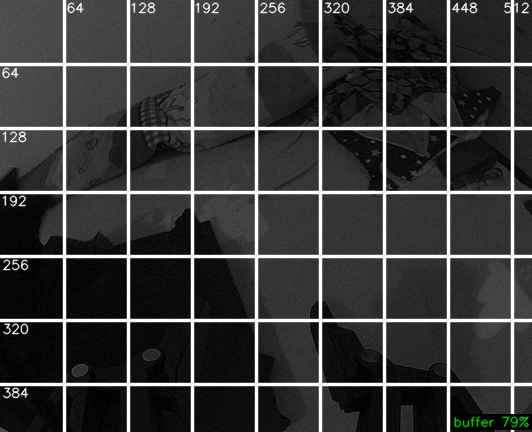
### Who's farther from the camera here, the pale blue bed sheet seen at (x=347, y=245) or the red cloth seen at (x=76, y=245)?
The red cloth.

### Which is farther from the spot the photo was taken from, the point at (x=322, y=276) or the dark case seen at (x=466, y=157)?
The dark case seen at (x=466, y=157).

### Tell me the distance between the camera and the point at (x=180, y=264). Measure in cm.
30.1 centimeters.

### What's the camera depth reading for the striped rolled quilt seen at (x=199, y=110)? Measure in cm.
53.9 centimeters.

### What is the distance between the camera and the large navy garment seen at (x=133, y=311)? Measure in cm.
24.6 centimeters.

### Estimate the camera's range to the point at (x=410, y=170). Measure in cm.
34.9 centimeters.

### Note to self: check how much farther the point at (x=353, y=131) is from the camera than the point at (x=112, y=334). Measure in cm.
19.1 centimeters.

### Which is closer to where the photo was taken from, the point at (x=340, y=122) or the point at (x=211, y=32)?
The point at (x=340, y=122).

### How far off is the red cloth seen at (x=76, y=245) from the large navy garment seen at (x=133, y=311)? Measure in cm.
22.3 centimeters.

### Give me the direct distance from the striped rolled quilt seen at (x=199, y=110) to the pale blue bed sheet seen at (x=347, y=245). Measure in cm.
45.0 centimeters.

